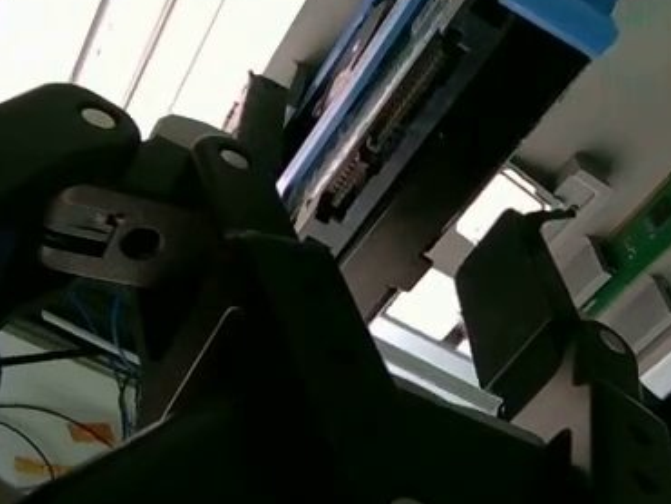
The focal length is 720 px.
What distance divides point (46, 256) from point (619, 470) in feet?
0.262

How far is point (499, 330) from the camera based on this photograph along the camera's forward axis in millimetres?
139

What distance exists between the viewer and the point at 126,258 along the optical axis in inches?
4.13

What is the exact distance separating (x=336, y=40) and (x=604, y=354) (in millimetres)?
176

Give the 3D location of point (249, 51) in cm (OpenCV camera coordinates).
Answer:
(-3.3, -7.6, 27.1)

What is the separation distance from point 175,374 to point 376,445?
0.134ft

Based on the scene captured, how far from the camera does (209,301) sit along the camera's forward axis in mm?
96

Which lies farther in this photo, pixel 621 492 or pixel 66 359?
pixel 66 359

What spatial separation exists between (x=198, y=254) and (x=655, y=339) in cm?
24.5

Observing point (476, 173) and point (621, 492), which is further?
point (476, 173)

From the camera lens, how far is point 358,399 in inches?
2.94

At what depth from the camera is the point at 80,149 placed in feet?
0.309

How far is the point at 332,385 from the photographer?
7.5cm

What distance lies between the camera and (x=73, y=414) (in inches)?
55.19

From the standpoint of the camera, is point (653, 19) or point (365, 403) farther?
point (653, 19)

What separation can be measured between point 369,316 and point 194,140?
0.157 feet

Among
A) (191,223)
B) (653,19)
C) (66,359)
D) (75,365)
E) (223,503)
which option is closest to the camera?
(223,503)

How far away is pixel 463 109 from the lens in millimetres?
116

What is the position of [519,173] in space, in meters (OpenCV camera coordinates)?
(0.071, -0.030, 0.275)

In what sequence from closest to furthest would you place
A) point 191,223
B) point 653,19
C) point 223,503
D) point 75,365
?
point 223,503 → point 191,223 → point 653,19 → point 75,365

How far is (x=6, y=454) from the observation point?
58.32 inches

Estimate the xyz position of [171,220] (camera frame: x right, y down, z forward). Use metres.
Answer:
(-0.024, -0.005, 0.103)

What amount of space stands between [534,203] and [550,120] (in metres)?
0.032
